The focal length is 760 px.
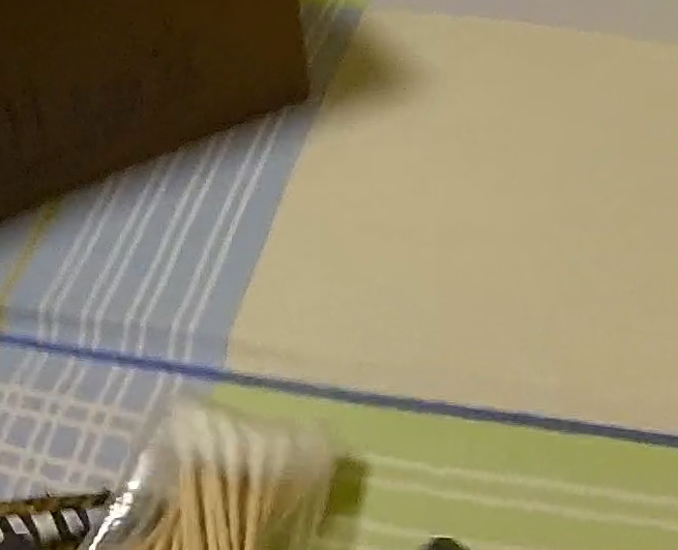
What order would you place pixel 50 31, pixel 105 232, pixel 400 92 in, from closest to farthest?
1. pixel 50 31
2. pixel 105 232
3. pixel 400 92

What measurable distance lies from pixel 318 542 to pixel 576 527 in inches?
2.40

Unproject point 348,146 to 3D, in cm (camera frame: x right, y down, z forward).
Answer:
(0.4, -4.2, 25.1)

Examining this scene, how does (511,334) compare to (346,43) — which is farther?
(346,43)

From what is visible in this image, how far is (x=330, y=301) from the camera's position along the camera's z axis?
0.701 ft

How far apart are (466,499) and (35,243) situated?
0.155 meters

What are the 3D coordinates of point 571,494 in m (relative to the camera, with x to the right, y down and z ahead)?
(0.057, 0.051, 0.174)

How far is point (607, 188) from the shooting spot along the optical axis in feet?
0.765

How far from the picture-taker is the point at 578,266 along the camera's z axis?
0.216 metres

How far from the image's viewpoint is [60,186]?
244 mm

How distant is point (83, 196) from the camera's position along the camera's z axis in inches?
9.73

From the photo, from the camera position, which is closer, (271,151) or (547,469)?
(547,469)

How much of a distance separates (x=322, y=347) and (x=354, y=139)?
82 mm

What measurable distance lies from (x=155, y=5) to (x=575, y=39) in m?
0.161

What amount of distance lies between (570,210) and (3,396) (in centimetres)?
17.6

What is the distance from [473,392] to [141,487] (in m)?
0.086

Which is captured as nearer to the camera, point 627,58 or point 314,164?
point 314,164

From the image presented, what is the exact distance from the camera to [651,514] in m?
0.169

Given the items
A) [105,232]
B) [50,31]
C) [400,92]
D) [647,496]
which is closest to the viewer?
[647,496]

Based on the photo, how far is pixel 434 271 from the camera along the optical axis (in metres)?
0.218

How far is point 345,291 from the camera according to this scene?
0.215 m

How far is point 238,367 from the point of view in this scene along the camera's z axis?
0.203 metres

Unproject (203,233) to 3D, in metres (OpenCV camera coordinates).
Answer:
(-0.041, -0.013, 0.233)
